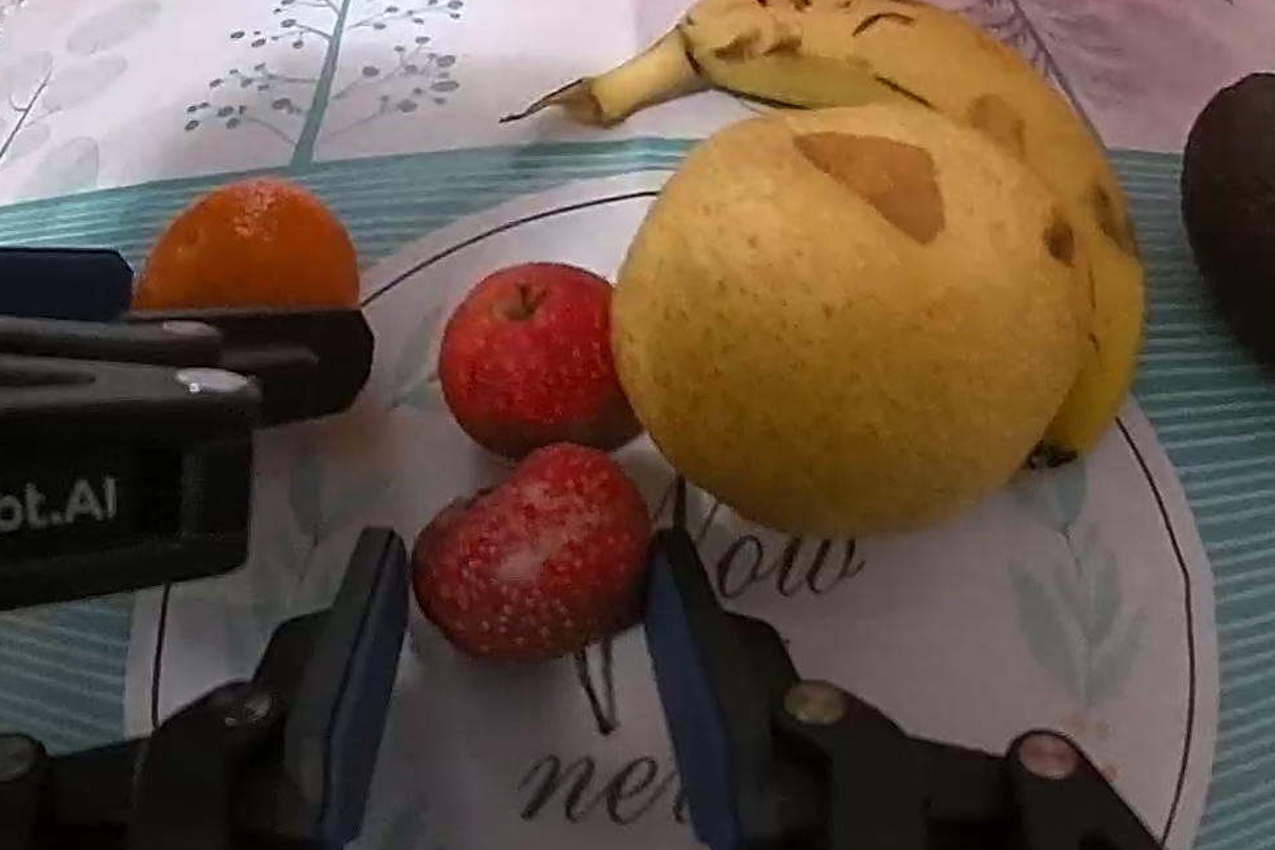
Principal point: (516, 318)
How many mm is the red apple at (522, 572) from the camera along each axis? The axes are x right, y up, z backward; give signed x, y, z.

0, -30, -101

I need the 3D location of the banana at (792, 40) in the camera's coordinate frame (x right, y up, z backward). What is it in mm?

60, 67, -164

